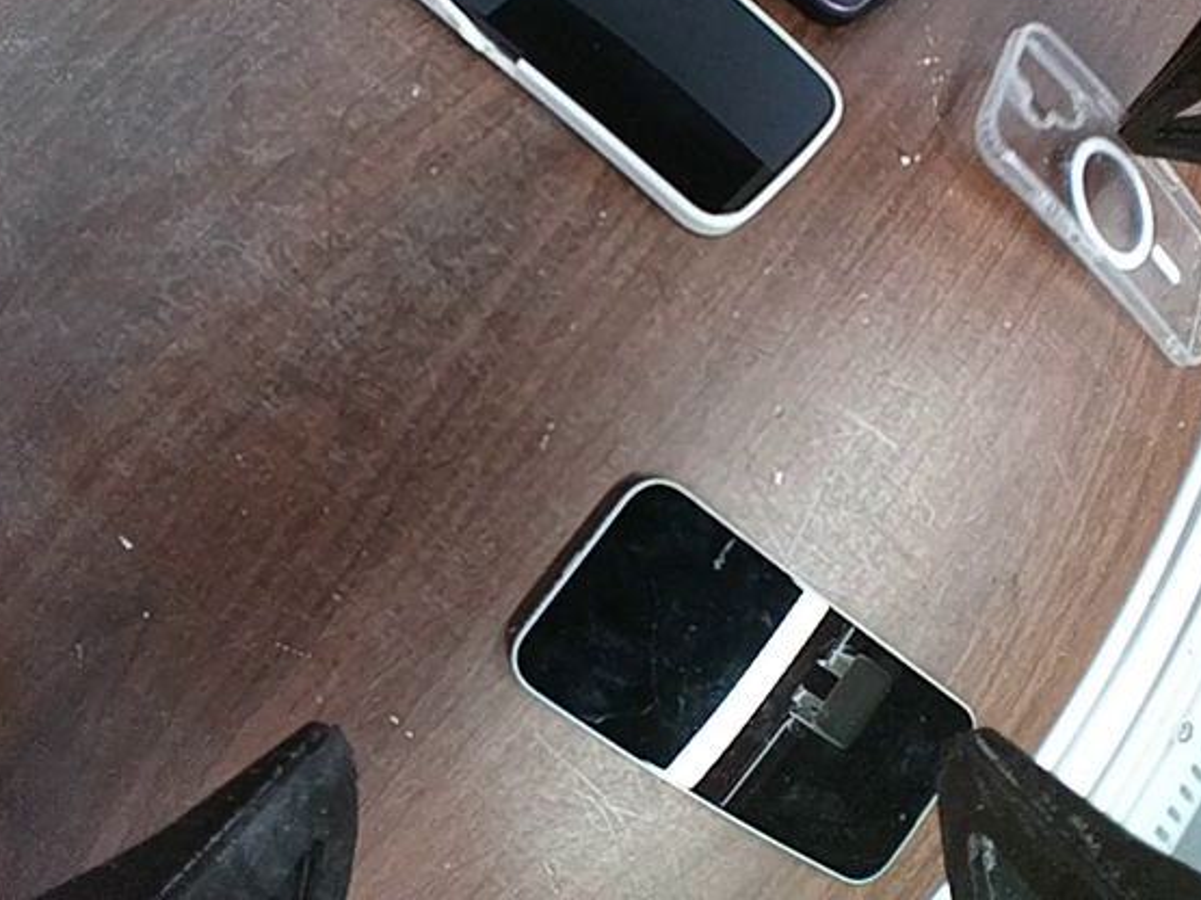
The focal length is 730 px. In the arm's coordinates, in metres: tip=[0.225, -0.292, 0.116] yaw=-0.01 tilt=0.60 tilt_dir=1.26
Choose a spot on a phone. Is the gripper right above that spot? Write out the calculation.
Phone: pixel (674, 639)
Going straight down, the gripper lands at: (574, 649)
Offset right in the picture ≈ 0.028 m
Offset up in the picture ≈ 0.002 m
Picture right, in the arm's axes = (cos(yaw), sin(yaw)) = (cos(-0.01), sin(-0.01)) = (1.000, -0.010)
Picture up, in the arm's axes = (-sin(yaw), cos(yaw)) = (0.010, 1.000)
Move = offset right × picture right + offset up × picture up = 0.028 × (1.000, -0.010) + 0.002 × (0.010, 1.000) = (0.028, 0.002) m
Goal = tip + move = (0.225, -0.292) + (0.028, 0.002) = (0.253, -0.290) m
Distance to move = √(0.028² + 0.002²) = 0.028 m
Lined up (within 0.02 m)? 0.028 ≥ 0.02, so no
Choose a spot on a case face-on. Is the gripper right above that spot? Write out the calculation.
Case face-on: pixel (1122, 208)
Going straight down, the gripper lands at: (574, 649)
Offset right in the picture ≈ 0.226 m
Offset up in the picture ≈ 0.160 m
Picture right, in the arm's axes = (cos(yaw), sin(yaw)) = (cos(-0.01), sin(-0.01)) = (1.000, -0.010)
Picture up, in the arm's axes = (-sin(yaw), cos(yaw)) = (0.010, 1.000)
Move = offset right × picture right + offset up × picture up = 0.226 × (1.000, -0.010) + 0.160 × (0.010, 1.000) = (0.228, 0.158) m
Goal = tip + move = (0.225, -0.292) + (0.228, 0.158) = (0.453, -0.134) m
Distance to move = √(0.228² + 0.158²) = 0.277 m
Lined up (within 0.02 m)? 0.277 ≥ 0.02, so no
